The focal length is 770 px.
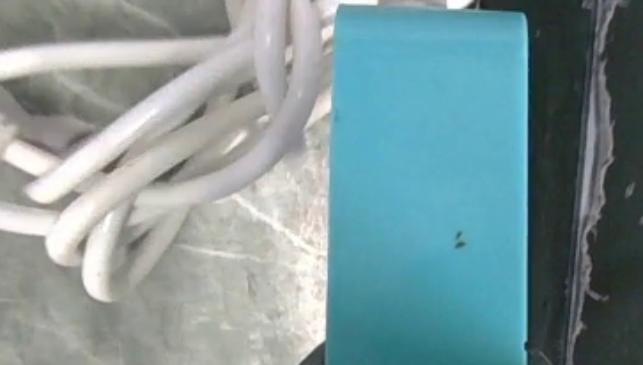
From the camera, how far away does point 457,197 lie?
116 millimetres

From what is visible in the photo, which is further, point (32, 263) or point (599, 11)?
point (599, 11)

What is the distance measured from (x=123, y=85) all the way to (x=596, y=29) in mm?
173

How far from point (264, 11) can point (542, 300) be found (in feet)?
0.594

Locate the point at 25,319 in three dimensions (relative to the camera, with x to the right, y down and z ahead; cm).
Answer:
(-8.7, 4.2, 24.6)

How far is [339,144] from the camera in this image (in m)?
0.118

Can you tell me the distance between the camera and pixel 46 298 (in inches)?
9.74

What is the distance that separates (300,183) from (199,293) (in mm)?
49

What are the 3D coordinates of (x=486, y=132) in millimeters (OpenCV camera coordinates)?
(26, -8, 117)

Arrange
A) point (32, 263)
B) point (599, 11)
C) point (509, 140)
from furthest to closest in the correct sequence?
point (599, 11)
point (32, 263)
point (509, 140)

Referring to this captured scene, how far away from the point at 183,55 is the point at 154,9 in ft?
0.053

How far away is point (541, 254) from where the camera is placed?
0.296 m

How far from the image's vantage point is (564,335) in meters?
0.302

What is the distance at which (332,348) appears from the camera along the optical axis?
4.49 inches

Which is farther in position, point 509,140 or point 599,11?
point 599,11

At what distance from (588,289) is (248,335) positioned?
0.139 m

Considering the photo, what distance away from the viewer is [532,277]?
11.68 inches

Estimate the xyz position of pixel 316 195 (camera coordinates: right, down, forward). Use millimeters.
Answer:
(-1, 5, 269)

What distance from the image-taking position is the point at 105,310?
0.252 metres

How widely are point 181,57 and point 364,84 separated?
13.7 centimetres

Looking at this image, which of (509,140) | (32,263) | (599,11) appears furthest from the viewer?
(599,11)

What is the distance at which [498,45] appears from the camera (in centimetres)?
11.9
